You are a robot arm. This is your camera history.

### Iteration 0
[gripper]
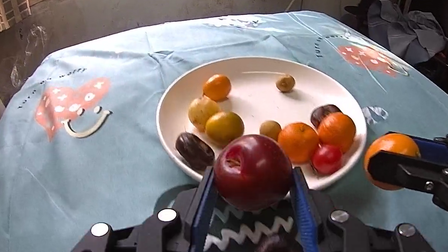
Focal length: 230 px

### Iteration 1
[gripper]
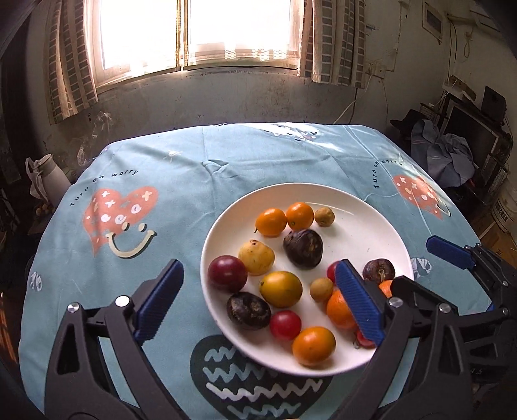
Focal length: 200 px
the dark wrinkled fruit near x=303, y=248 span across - 0.043 meters
